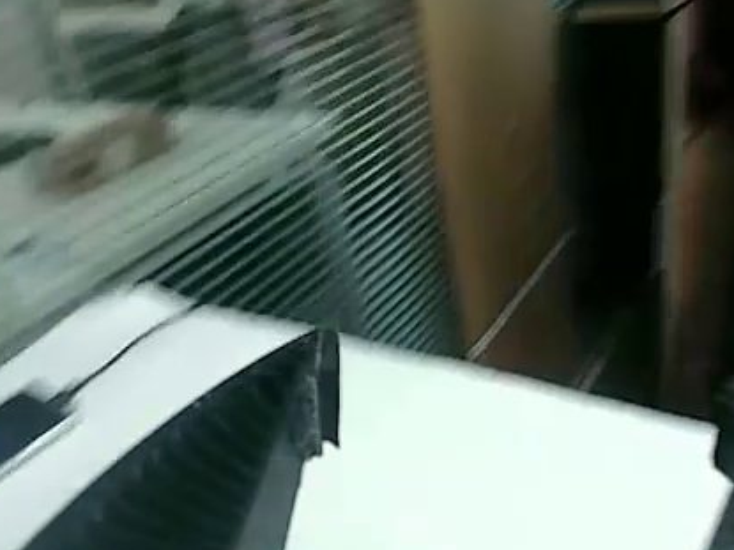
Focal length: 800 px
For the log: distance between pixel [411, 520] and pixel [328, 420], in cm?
around 36.1 cm
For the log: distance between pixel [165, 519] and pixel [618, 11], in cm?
around 168.9 cm
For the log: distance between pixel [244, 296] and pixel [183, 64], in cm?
around 31.9 cm
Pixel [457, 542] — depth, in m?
around 0.452 m
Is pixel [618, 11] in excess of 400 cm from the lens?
no
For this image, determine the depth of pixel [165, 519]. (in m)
around 0.092 m
